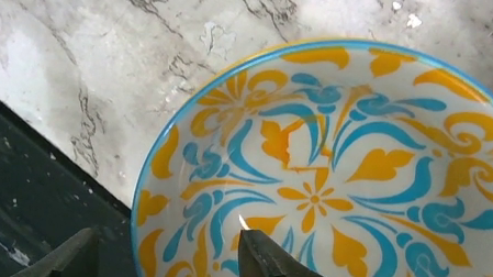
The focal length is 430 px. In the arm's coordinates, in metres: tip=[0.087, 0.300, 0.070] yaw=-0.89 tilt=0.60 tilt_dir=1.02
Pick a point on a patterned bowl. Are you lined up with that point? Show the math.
Patterned bowl: at (373, 159)
Where the gripper would land, going straight down: (174, 228)
Gap right in the picture ~ 0.071 m
Gap up in the picture ~ 0.022 m
Picture right, in the arm's axes = (cos(yaw), sin(yaw)) = (cos(-0.89), sin(-0.89)) = (0.629, -0.777)
Picture up, in the arm's axes = (-sin(yaw), cos(yaw)) = (0.777, 0.629)
Move = gap right * picture right + gap up * picture up = 0.071 * (0.629, -0.777) + 0.022 * (0.777, 0.629) = (0.062, -0.041) m
Target = tip + move = (0.087, 0.300) + (0.062, -0.041) = (0.149, 0.259) m
Distance to move = sqrt(0.062**2 + (-0.041)**2) = 0.074 m
Lined up (within 0.02 m)? 0.074 >= 0.02, so no
